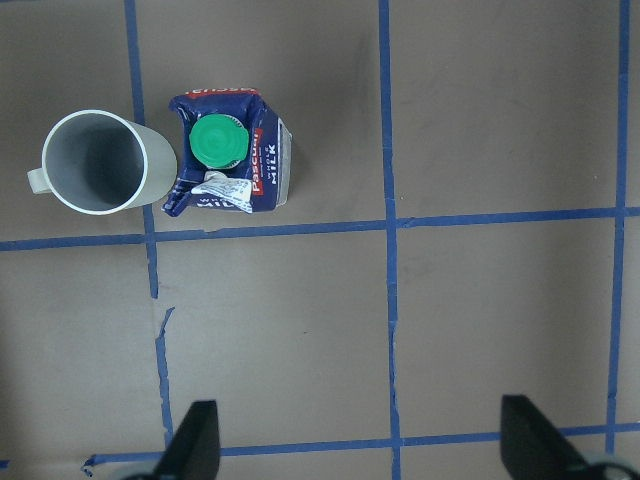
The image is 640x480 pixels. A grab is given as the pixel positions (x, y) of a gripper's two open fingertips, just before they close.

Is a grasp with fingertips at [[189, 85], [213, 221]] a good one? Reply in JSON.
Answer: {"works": true}

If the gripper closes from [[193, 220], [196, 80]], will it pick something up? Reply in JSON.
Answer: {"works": true}

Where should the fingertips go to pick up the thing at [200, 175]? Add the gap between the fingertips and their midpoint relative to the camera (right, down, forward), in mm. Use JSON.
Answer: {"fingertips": [[226, 218], [245, 80]], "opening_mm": 89, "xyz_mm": [-58, -56, 300]}

